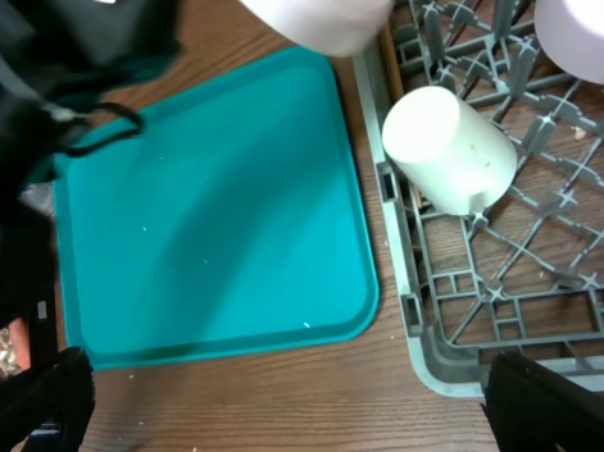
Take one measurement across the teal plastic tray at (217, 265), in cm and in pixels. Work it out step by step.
Real size ≈ 30.3 cm
Opposite edges: (179, 94), (231, 354)
Size in the image = sqrt((231 - 179)^2 + (354 - 94)^2) = 265 px
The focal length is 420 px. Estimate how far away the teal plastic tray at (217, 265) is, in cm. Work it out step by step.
Depth = focal length * real size / size in the image = 420 * 30.3 / 265 = 48.0 cm
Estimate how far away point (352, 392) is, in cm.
39.6
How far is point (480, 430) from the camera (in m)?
0.350
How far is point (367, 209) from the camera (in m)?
0.403
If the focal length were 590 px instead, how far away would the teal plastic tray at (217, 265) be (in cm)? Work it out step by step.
Depth = focal length * real size / size in the image = 590 * 30.3 / 265 = 67.5 cm
